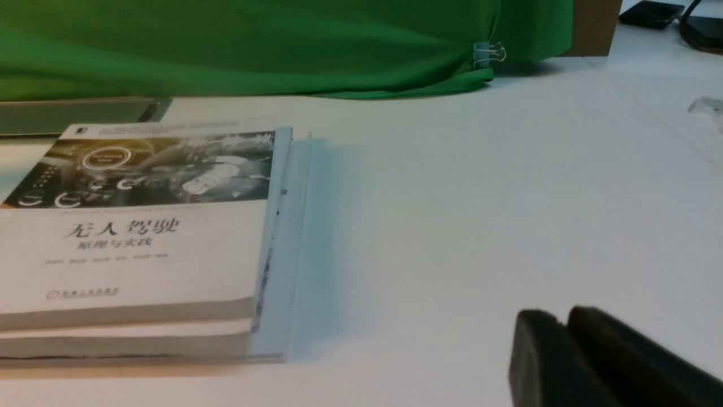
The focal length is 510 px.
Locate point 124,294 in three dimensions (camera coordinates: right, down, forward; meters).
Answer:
(-0.143, 0.047, 0.298)

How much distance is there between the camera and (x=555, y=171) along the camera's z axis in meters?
0.440

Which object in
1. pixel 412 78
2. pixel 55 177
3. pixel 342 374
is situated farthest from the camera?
pixel 412 78

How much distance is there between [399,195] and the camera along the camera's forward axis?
0.421m

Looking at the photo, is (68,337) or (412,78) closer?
(68,337)

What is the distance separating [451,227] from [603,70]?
362 millimetres

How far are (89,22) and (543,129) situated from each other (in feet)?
1.570

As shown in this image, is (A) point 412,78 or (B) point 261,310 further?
(A) point 412,78

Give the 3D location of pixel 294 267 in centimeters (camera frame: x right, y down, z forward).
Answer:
(-5.3, 3.8, 35.1)

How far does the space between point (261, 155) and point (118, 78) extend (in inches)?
10.47

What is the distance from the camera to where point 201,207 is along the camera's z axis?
36.3cm

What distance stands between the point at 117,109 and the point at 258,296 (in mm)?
364

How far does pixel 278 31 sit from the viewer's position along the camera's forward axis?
0.549 m

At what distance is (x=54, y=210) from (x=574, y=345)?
38.3cm

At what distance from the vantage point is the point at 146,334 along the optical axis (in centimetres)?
28.4

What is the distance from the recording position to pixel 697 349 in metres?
0.289

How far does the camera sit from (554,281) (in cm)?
33.5

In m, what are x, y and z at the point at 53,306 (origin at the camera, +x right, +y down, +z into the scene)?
(-0.182, 0.053, 0.294)

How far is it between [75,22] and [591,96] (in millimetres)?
552

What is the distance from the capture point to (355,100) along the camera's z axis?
578 millimetres

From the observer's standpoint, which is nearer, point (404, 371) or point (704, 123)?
point (404, 371)

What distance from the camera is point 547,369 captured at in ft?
0.268

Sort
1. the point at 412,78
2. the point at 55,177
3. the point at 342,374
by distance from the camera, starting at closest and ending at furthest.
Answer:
the point at 342,374, the point at 55,177, the point at 412,78
